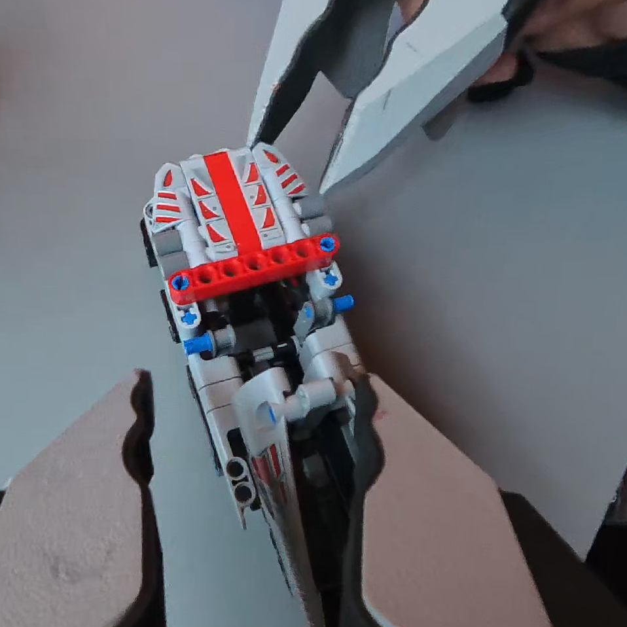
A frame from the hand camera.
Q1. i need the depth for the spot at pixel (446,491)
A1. About 90 millimeters from the camera.

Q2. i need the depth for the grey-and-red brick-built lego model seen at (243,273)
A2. About 158 millimeters from the camera.

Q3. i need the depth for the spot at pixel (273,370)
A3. About 148 millimeters from the camera.

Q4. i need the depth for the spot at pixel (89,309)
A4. About 225 millimeters from the camera.

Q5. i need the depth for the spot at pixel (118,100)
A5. About 269 millimeters from the camera.

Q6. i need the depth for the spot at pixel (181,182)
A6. About 172 millimeters from the camera.

